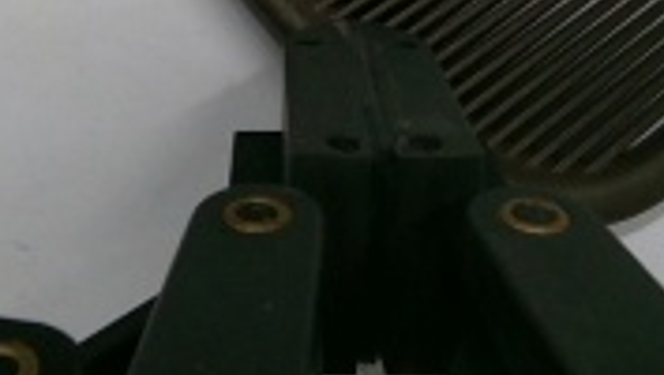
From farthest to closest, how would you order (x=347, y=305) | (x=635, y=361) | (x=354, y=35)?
(x=354, y=35) > (x=347, y=305) > (x=635, y=361)

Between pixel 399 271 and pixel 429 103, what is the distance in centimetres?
1.8

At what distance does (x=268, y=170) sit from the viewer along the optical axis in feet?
0.279

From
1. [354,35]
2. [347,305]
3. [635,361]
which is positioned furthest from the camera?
[354,35]

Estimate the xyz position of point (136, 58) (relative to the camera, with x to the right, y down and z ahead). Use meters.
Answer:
(-0.028, -0.019, 0.116)

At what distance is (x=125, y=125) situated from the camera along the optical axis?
11.3 centimetres

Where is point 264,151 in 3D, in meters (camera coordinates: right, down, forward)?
(-0.007, -0.004, 0.088)

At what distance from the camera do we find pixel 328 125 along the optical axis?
7.9 centimetres

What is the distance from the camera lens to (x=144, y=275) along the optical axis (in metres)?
0.107

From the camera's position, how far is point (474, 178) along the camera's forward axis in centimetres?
7.6

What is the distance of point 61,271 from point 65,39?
3.4 centimetres

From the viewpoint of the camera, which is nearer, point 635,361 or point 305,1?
point 635,361

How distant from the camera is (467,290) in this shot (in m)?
0.074

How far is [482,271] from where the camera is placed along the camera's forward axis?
0.069 metres

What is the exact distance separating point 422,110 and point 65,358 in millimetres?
41

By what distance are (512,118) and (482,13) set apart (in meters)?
0.016

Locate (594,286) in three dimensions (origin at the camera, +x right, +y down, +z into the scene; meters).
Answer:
(0.020, 0.007, 0.063)

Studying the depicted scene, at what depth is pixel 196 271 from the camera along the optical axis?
6.3 centimetres

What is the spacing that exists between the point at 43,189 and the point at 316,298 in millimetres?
62

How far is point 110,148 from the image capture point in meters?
0.112

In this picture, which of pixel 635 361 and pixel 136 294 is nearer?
pixel 635 361

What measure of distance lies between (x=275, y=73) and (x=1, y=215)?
42 mm

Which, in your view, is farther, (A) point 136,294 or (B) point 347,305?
(A) point 136,294
